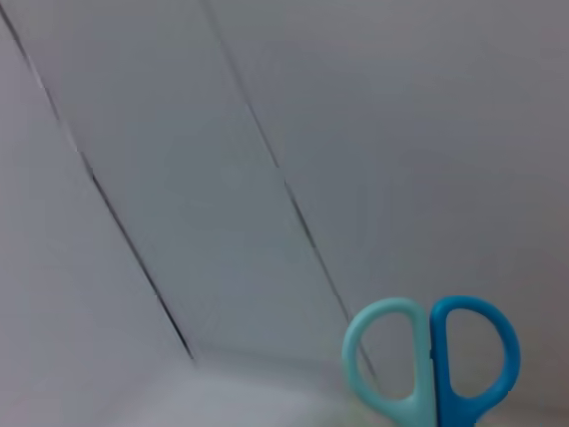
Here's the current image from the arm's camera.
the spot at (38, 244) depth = 854 mm.
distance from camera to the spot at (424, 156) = 467 mm.
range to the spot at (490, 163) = 430 mm.
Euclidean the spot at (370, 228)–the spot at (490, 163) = 146 mm.
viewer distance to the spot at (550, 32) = 359 mm.
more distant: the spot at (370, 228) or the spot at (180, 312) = The spot at (180, 312).
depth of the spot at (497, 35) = 381 mm.
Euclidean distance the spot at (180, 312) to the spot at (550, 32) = 714 mm.
